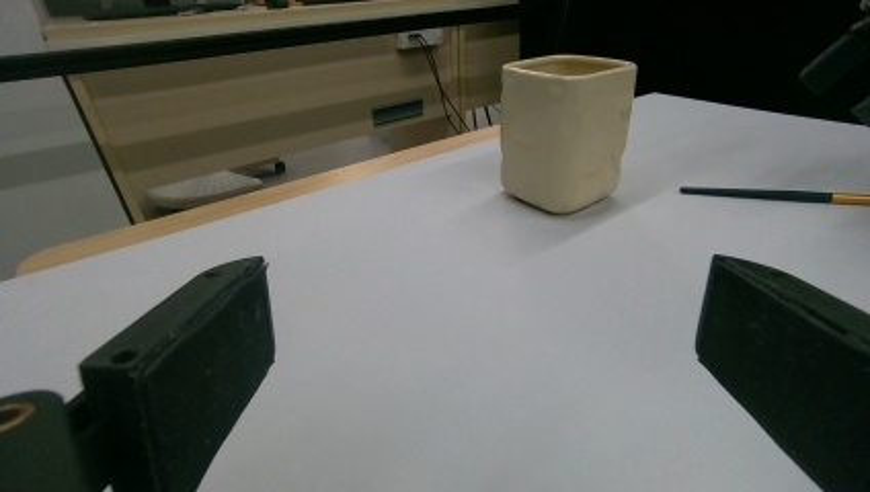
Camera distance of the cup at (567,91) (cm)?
30.2 centimetres.

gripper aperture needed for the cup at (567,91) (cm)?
9.6 centimetres.

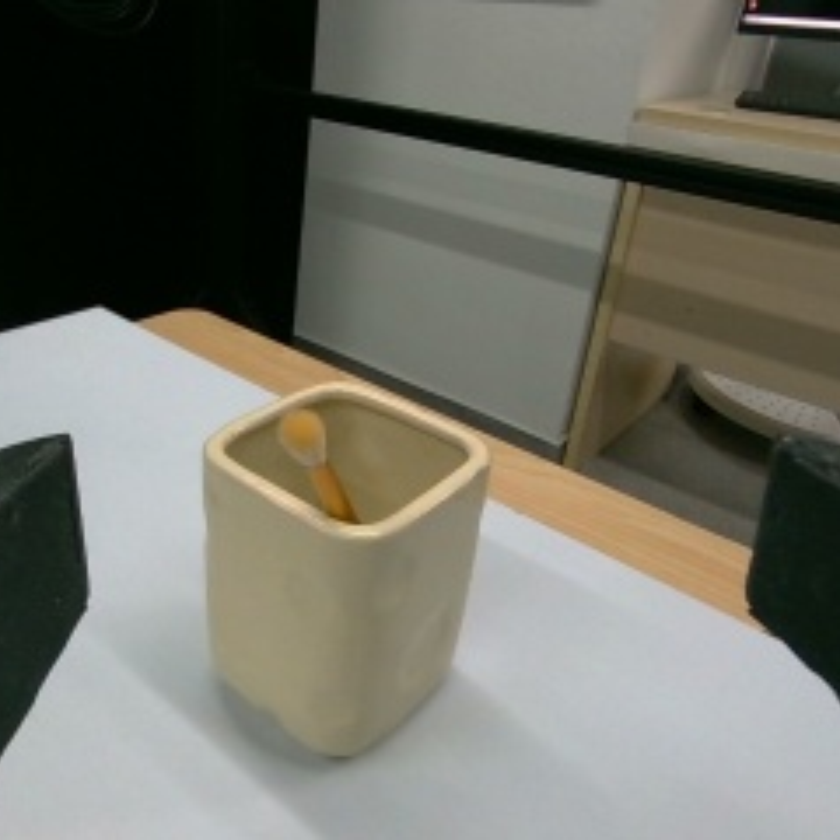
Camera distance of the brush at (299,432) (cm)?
19.7 centimetres.

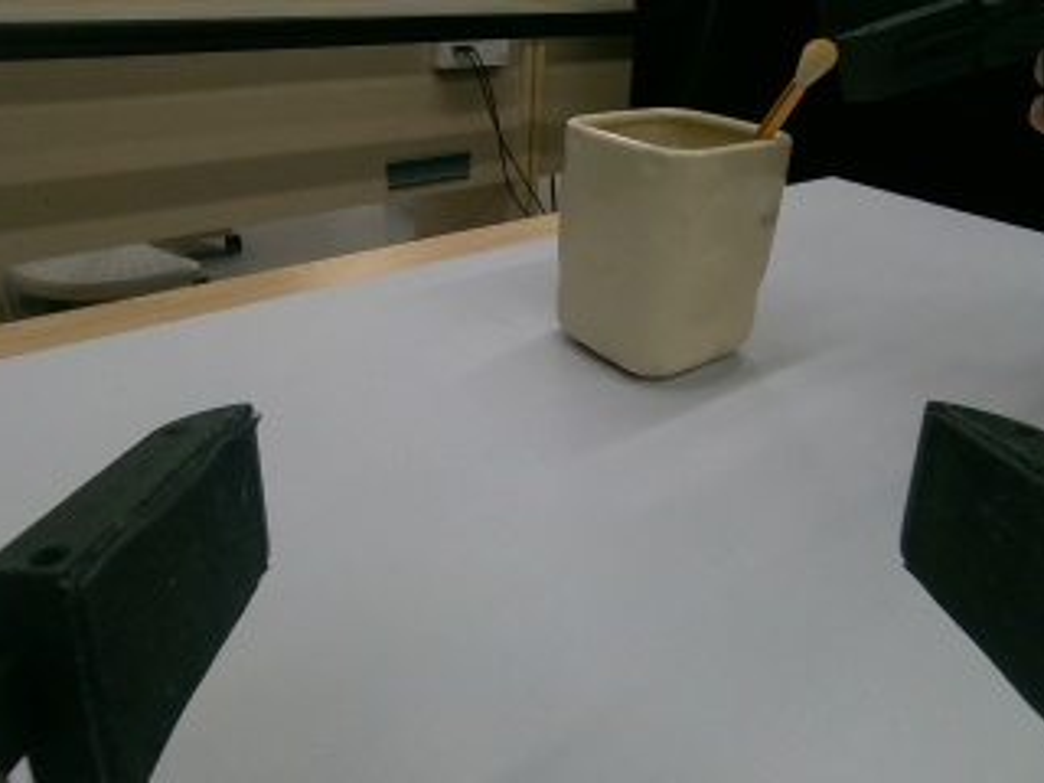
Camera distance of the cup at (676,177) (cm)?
28.0 centimetres.

